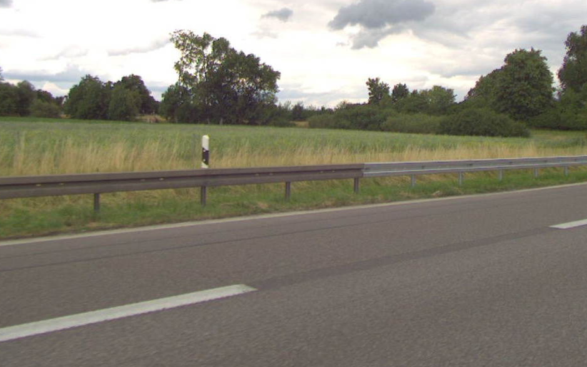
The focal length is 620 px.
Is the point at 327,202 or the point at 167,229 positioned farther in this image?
the point at 327,202

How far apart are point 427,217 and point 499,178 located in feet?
29.4

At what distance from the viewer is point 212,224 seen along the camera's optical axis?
962 cm

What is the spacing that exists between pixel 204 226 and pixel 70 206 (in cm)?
338

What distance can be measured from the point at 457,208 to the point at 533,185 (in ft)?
20.2

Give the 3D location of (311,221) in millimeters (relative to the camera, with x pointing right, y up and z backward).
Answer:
(288, -585, -10093)

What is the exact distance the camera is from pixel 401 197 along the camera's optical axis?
13.7 metres

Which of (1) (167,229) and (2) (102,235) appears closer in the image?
(2) (102,235)

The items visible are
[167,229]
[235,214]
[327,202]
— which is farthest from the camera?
[327,202]

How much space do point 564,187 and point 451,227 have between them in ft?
27.5

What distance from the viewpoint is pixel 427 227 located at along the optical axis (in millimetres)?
9623

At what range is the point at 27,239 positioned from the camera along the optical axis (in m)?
8.14

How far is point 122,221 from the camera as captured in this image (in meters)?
9.37

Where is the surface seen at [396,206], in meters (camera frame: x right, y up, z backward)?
(2.01, -0.41, -12.28)

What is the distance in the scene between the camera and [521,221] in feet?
34.0

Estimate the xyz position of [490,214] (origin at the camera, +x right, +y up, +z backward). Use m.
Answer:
(3.52, -0.52, -11.26)

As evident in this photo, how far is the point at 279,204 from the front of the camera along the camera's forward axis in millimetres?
11442

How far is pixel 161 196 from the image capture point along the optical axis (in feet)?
45.6

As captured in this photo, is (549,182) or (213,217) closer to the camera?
(213,217)

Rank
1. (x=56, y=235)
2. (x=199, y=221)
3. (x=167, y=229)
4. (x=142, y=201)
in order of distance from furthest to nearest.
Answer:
(x=142, y=201) > (x=199, y=221) > (x=167, y=229) > (x=56, y=235)

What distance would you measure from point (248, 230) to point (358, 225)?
1773 mm

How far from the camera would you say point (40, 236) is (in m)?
8.36

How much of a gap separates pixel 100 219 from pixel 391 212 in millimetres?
4951
